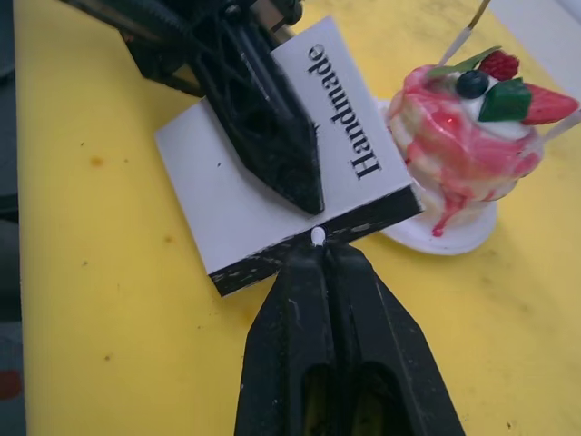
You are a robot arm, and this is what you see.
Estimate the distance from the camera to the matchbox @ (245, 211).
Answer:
5.3 in
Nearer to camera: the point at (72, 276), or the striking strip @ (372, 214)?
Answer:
the striking strip @ (372, 214)
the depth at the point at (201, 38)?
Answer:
4.9 in
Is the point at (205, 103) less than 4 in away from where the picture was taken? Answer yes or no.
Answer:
no
